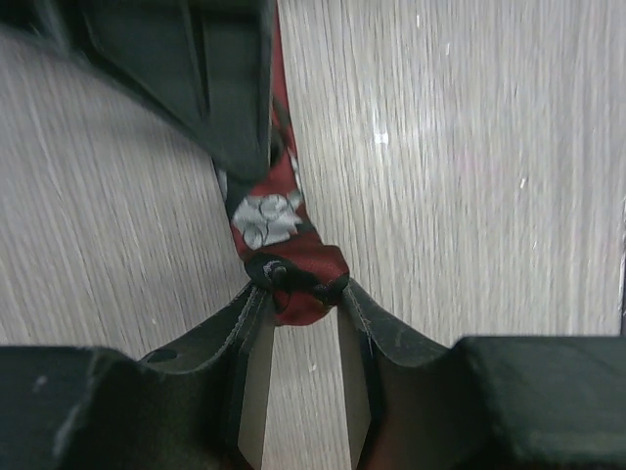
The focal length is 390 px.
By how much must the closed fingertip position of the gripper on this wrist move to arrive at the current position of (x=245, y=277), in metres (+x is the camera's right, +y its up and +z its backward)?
(-0.030, -0.002, -0.041)

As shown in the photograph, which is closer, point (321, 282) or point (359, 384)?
point (359, 384)

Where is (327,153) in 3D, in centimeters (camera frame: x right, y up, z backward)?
(0.6, 4.0, -18.1)

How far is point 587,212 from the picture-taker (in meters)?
0.198

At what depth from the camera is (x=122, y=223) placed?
0.180 metres

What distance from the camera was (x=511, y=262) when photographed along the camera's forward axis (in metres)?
0.201

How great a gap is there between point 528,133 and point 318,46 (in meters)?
0.110

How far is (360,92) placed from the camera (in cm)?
17.7

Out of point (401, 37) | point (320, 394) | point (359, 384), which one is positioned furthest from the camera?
point (320, 394)

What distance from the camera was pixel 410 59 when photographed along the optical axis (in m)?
0.175

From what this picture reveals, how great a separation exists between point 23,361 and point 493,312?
214 mm

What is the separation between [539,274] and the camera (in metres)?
0.203

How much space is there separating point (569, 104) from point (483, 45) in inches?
2.08

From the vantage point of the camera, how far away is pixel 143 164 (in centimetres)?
17.6

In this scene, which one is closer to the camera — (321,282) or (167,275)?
(321,282)

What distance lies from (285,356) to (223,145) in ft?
0.374

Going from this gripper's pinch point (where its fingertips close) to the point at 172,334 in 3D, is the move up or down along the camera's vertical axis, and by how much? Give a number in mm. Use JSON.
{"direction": "down", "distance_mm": 31}

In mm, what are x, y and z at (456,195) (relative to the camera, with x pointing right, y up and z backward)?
(71, 21, -191)

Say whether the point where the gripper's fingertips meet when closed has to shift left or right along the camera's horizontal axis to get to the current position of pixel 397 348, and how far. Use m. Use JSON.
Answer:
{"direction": "right", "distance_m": 0.020}

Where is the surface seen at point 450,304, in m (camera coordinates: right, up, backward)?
(0.072, -0.035, -0.203)

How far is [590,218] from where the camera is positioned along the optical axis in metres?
0.199

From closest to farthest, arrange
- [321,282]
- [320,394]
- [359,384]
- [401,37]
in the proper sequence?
1. [359,384]
2. [321,282]
3. [401,37]
4. [320,394]

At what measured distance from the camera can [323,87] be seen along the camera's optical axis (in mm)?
175

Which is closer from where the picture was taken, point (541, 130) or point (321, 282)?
point (321, 282)

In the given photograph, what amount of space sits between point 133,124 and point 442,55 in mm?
145

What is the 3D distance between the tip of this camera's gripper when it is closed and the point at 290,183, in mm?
46

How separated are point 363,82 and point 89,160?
13.0 cm
